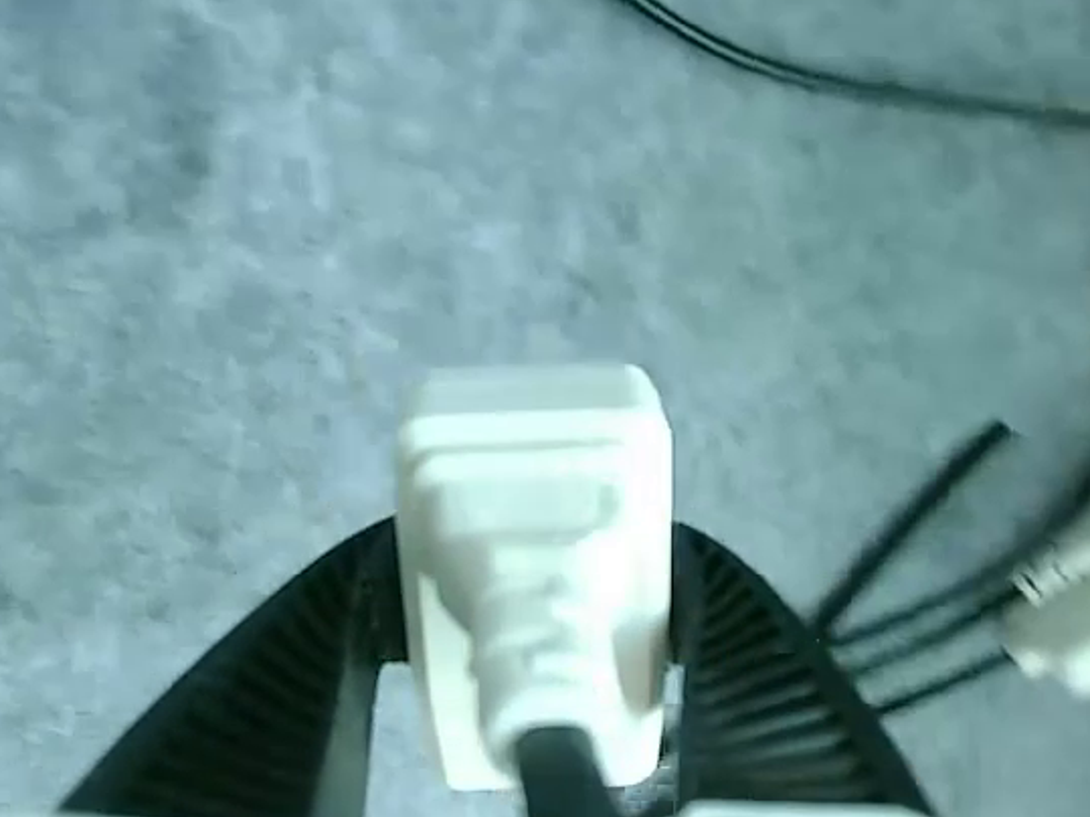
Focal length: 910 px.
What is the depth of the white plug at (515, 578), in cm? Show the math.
Physical size: about 3.2 cm
Edges: (403, 578), (670, 578)
Size in pixels = 670 - 403 = 267 px
Distance = focal length * physical size / size in pixels = 910 * 3.2 / 267 = 10.9 cm
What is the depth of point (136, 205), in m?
0.18
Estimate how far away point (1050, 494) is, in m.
0.24
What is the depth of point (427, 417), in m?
0.11
